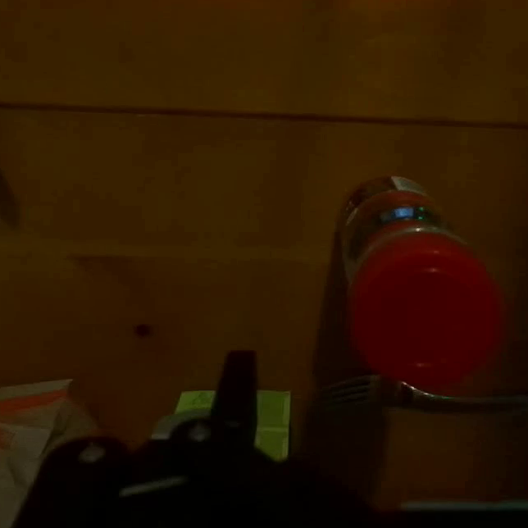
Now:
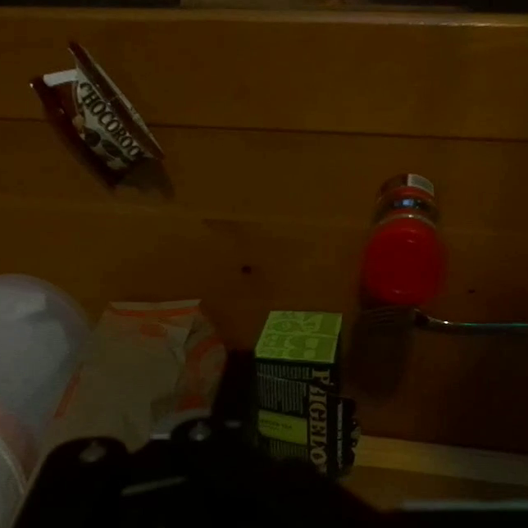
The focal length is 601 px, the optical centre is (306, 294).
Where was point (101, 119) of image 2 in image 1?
out of view
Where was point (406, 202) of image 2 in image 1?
[401, 213]
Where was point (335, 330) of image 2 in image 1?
[284, 419]
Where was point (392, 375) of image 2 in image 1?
[362, 475]
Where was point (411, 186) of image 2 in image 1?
[405, 190]
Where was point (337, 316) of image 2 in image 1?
[283, 395]
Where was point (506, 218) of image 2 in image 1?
[527, 243]
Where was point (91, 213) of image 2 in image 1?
out of view
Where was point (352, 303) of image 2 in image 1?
[304, 375]
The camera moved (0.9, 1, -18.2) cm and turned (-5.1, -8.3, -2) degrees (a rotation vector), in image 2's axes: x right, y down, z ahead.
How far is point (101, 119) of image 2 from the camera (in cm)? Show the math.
Same point in image 1: out of view, so can't triangulate
Estimated depth ≈ 47.0 cm
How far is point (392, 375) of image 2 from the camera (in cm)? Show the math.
Same point in image 1: (362, 475)
Lens distortion: small
With the camera's turn undone = (362, 475) rotated by (5.1, 8.3, 2) degrees = (444, 425)
Parallax in x = 444 - 392 = 52 px
Pixels from centre = 444 - 306 = 138 px
Depth = (focal length * move right - pixels from centre * move ahead) / parallax = (601 * 0.9 - 138 * (-18.2)) / 52 = (540.9 - (-2511.6)) / 52 = 3052.5 / 52 = 58.7 cm
